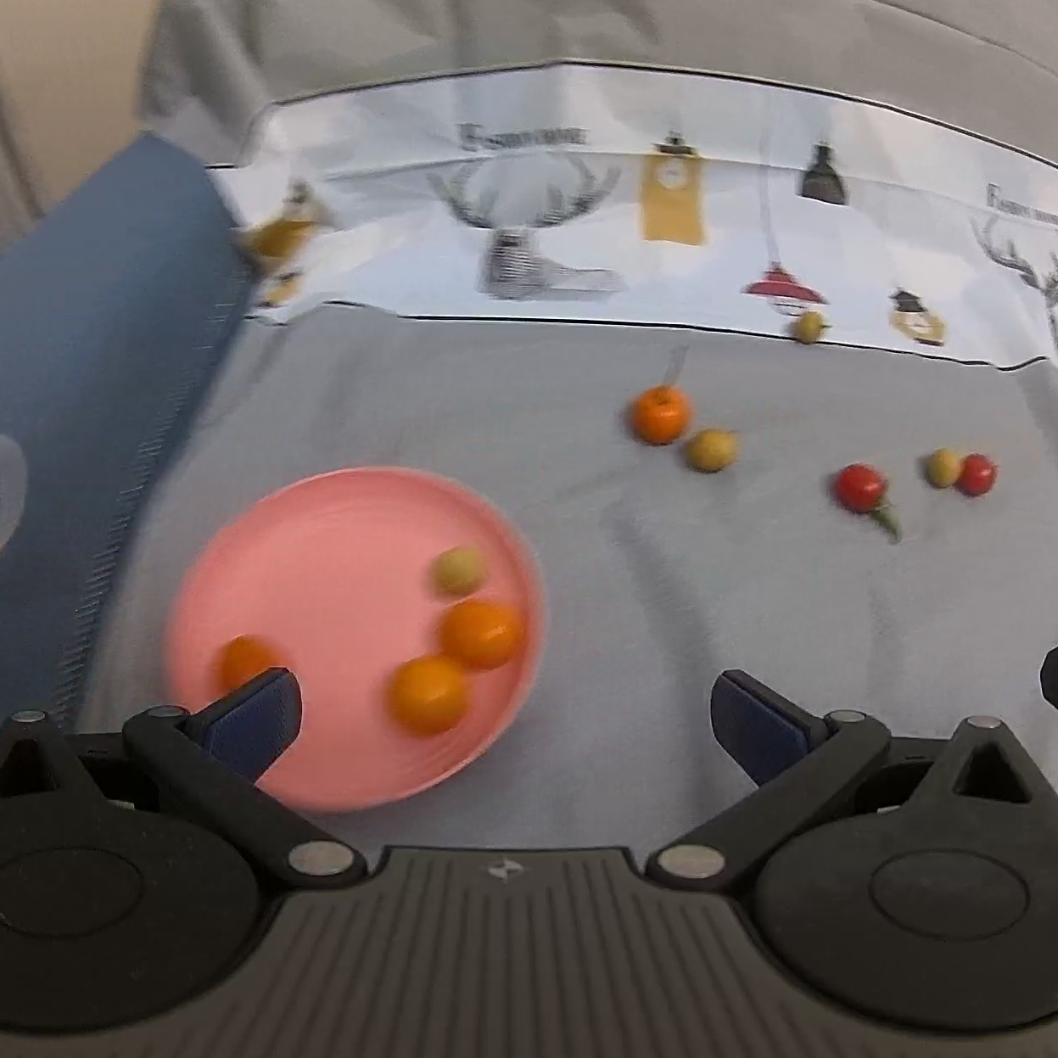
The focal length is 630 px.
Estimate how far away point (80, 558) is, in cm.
30.3
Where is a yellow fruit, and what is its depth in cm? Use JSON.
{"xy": [713, 450], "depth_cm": 39.7}
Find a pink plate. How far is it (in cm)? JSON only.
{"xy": [321, 569], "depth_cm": 35.5}
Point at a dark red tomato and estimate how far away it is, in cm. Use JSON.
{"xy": [859, 485], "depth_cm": 37.1}
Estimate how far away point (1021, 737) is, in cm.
26.9
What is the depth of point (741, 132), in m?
0.518
